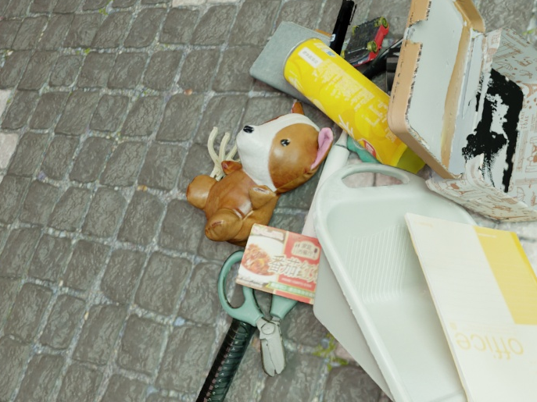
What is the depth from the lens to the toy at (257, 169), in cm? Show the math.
Opposite edges: (311, 119), (204, 234)
Actual size across the line of sight: about 20.0 cm
Size in pixels = sqrt((311 - 204)^2 + (234 - 119)^2) = 157 px
Focal length: about 720 px
Depth = focal length * actual size / size in pixels = 720 * 20.0 / 157 = 91.7 cm
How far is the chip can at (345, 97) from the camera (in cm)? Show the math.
Opposite edges: (291, 50), (423, 165)
Actual size across the line of sight: about 21.2 cm
Size in pixels = sqrt((423 - 291)^2 + (165 - 50)^2) = 175 px
Depth = focal length * actual size / size in pixels = 720 * 21.2 / 175 = 87.2 cm
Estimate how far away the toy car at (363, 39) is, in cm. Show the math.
Opposite edges: (375, 18), (357, 67)
Actual size across the line of sight: about 7.1 cm
Size in pixels = sqrt((375 - 357)^2 + (67 - 18)^2) = 52 px
Depth = focal length * actual size / size in pixels = 720 * 7.1 / 52 = 98.3 cm
